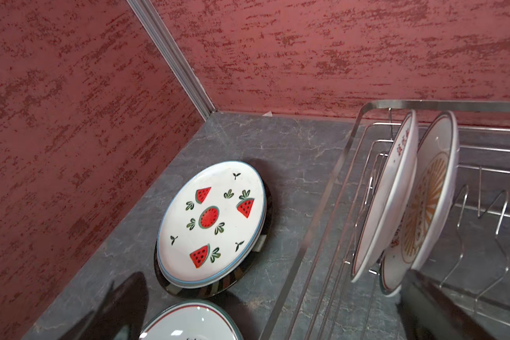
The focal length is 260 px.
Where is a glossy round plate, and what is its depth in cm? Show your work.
Location: (397, 176)
Endpoints: (367, 268), (416, 120)
Size in the image = sqrt((416 - 367)**2 + (268 - 120)**2) = 156 px
Real size ~ 12.7 cm
Distance from the camera = focal length * real size / size in the image = 260 * 12.7 / 156 = 21.2 cm
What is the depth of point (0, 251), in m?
0.478
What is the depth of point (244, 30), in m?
0.537
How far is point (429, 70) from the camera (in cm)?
40.8
